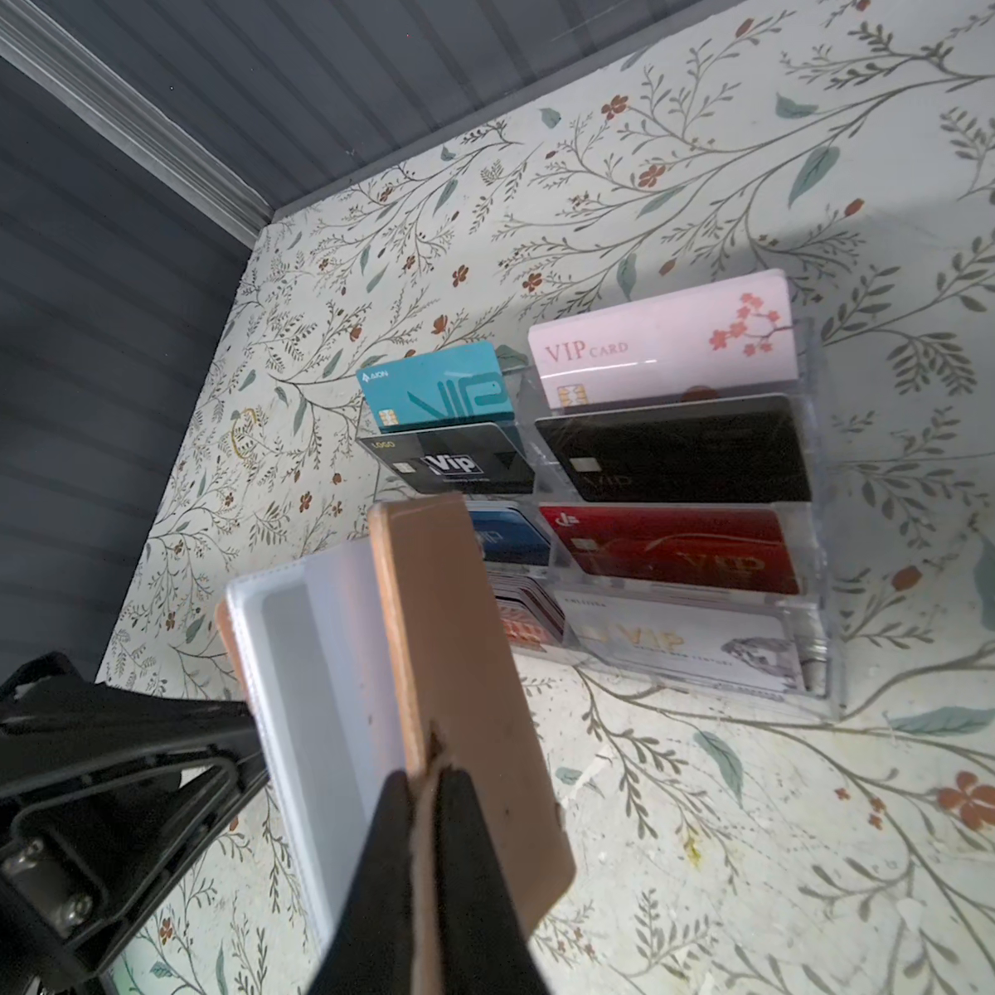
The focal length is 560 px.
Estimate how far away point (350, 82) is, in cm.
54.5
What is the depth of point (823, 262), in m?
0.262
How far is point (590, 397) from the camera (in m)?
0.214
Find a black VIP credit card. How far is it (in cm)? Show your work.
Location: (706, 450)
Edges: (557, 458), (800, 447)
Apparent span = √((800 - 557)² + (458 - 447)²) = 243 px
True span ≈ 8.3 cm
Distance = focal length × true span / apparent span = 560 × 8.3 / 243 = 19.1 cm
